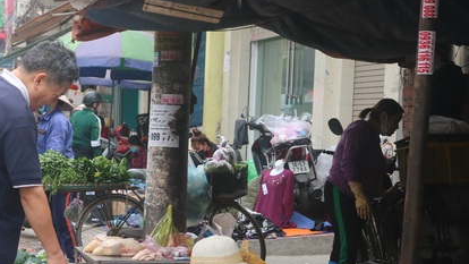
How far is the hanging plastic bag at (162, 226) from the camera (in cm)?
813.3
